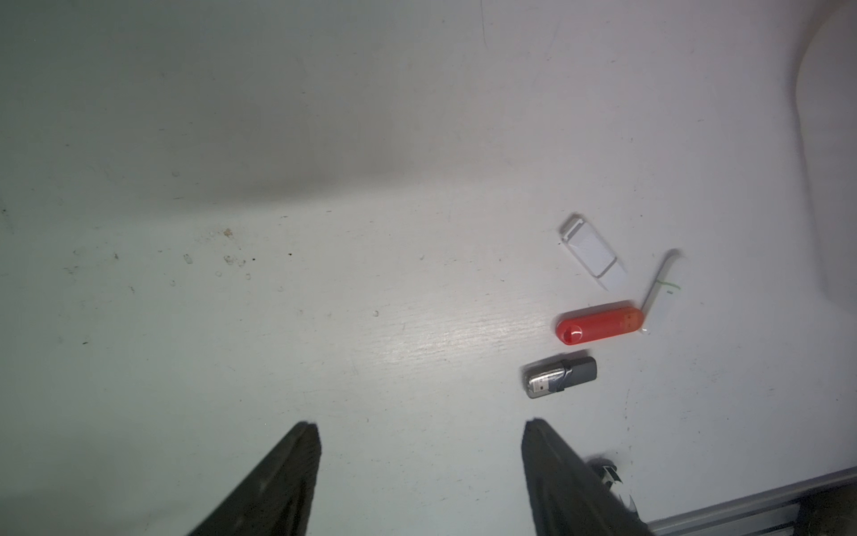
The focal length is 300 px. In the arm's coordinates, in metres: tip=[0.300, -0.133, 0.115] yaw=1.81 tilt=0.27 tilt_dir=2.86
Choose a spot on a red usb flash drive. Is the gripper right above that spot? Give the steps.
Red usb flash drive: pixel (598, 323)
Where the gripper would land: (404, 307)
Offset right in the image ≈ 0.138 m
Offset up in the image ≈ -0.018 m
Image right, in the arm's axes = (cos(yaw), sin(yaw)) = (cos(1.81), sin(1.81)) = (-0.237, 0.972)
Image up, in the arm's axes = (-sin(yaw), cos(yaw)) = (-0.972, -0.237)
Move = offset right * image right + offset up * image up = 0.138 * (-0.237, 0.972) + (-0.018) * (-0.972, -0.237) = (-0.015, 0.138) m
Target = tip + move = (0.300, -0.133) + (-0.015, 0.138) = (0.285, 0.005) m
Distance to move = sqrt((-0.015)^2 + 0.138^2) = 0.139 m
Lined up (within 0.02 m)? 0.139 >= 0.02, so no
